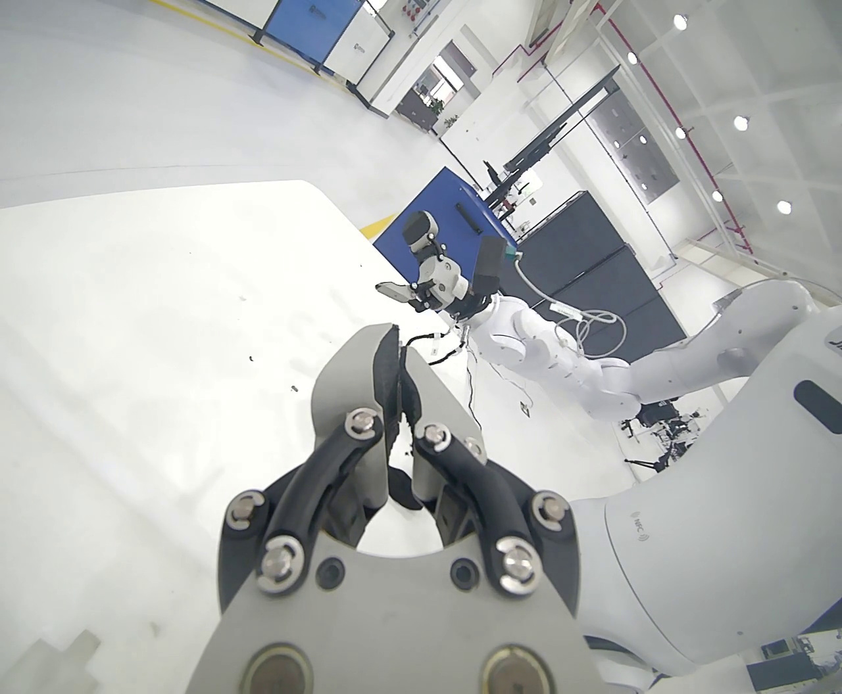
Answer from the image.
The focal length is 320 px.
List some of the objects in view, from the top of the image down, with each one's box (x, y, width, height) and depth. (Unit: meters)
- blue metal cabinet: [265, 0, 97, 64]; 3.612 m
- dark gray cabinet: [396, 90, 42, 41]; 5.974 m
- blue metal cabinet: [374, 168, 142, 114]; 1.150 m
- dark gray cabinet: [501, 191, 185, 171]; 3.675 m

